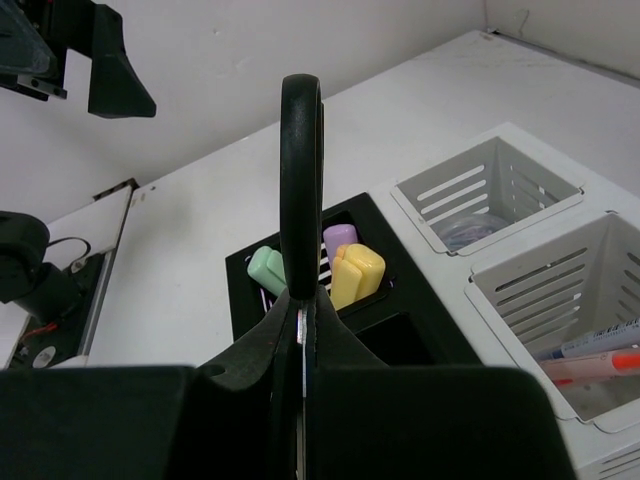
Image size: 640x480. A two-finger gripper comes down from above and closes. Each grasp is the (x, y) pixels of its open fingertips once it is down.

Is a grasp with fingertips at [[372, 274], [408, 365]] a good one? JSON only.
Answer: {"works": false, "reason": "finger_hits_object"}

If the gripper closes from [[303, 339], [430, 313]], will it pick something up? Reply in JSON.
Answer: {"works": false, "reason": "misses"}

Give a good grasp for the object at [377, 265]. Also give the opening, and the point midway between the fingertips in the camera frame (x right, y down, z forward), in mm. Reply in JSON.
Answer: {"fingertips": [[323, 250], [408, 311]], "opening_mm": 69, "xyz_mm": [21, 18, 208]}

